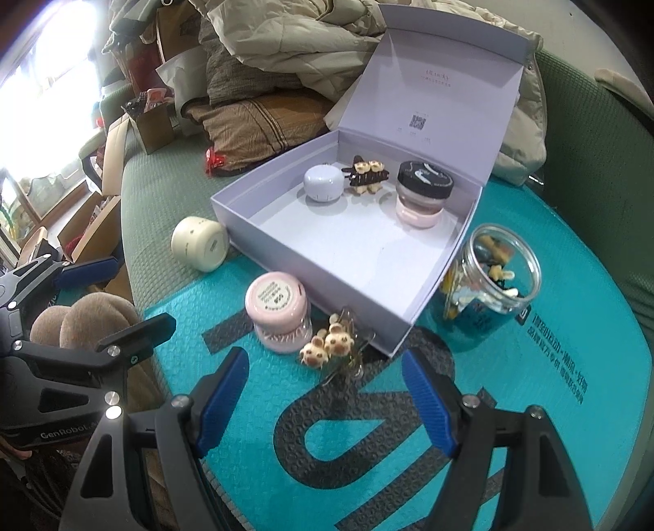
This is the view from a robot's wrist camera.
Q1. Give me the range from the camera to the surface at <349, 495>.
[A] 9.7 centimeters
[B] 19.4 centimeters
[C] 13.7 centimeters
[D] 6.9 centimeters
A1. C

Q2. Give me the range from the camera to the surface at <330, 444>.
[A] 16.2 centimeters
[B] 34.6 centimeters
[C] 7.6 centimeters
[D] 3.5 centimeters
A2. A

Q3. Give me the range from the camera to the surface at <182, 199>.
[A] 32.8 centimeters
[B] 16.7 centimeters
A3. A

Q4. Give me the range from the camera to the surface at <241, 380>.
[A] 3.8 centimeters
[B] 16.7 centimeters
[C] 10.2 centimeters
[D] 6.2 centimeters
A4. C

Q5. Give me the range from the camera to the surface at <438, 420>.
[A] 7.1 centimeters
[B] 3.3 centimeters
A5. A

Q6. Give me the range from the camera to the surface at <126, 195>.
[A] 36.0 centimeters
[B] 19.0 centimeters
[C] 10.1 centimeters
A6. A

